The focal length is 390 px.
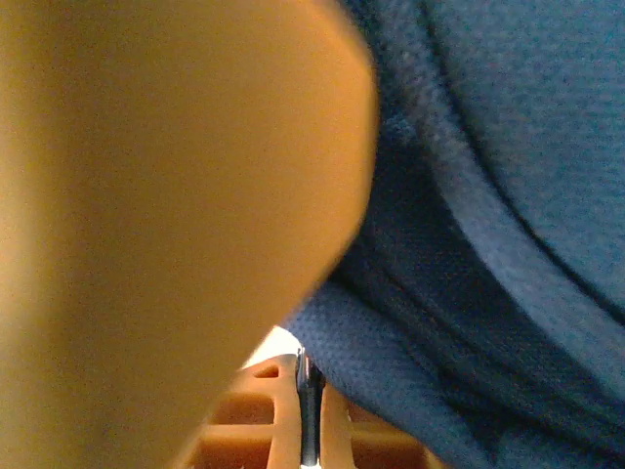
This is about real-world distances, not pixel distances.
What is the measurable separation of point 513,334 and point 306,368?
0.129ft

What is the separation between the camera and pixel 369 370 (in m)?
0.07

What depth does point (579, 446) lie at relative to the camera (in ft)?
0.21

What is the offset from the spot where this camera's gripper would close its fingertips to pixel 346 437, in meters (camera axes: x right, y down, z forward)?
(0.005, -0.003, -0.036)

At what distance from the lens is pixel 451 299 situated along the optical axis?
0.07 metres

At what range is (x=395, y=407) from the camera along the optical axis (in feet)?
0.21

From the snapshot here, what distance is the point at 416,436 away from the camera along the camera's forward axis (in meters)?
0.06

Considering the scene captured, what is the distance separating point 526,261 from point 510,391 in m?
0.03

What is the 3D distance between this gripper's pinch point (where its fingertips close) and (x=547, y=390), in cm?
5.0

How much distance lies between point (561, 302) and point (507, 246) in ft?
0.04

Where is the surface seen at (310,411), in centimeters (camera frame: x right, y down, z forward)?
(0.0, 3.4, 7.3)

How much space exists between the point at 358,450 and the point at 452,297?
2.9 centimetres

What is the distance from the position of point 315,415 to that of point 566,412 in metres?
0.04

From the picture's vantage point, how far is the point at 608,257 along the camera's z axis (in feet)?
0.17

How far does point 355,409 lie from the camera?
6.7cm

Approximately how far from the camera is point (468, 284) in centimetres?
6.5

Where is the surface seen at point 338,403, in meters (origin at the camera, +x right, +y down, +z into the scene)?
(0.005, 0.030, 0.067)

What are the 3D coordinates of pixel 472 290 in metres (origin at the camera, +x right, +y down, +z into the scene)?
(0.027, 0.010, 0.065)

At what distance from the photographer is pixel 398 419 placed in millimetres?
63
